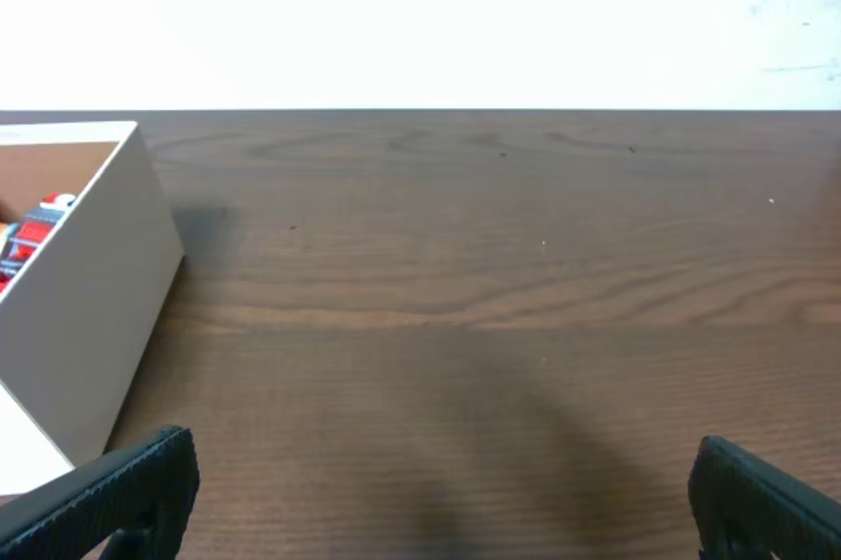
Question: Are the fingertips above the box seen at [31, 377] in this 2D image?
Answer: No.

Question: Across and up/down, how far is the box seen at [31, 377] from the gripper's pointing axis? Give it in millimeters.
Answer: left: 163 / down: 48

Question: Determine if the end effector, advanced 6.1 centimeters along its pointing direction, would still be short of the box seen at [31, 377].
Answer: Yes.

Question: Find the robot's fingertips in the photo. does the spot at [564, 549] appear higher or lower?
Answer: Lower.

